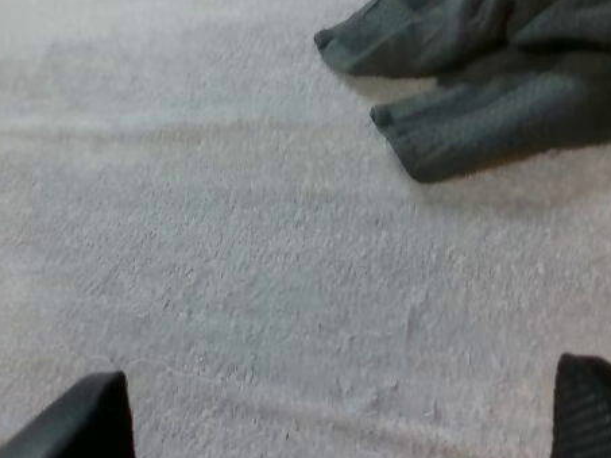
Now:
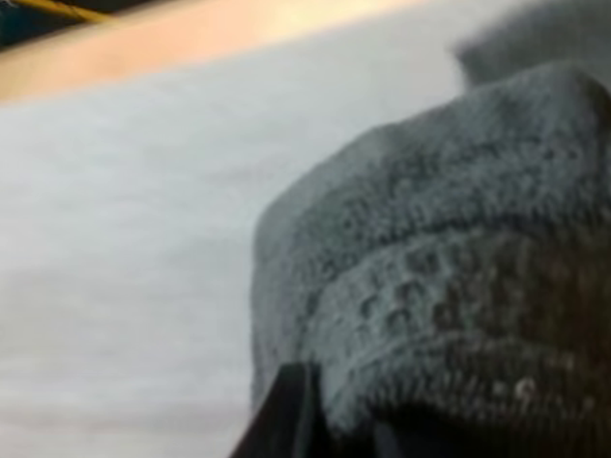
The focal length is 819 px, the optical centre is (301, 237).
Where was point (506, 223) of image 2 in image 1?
out of view
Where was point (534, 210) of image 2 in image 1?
out of view
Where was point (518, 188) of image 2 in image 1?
out of view
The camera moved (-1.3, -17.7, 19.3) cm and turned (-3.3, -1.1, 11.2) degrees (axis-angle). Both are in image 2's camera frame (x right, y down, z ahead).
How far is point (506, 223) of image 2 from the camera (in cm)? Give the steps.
In image 1: out of view, so can't triangulate
Depth ≈ 10.9 cm
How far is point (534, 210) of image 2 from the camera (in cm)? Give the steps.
In image 1: out of view, so can't triangulate
Depth ≈ 10.9 cm
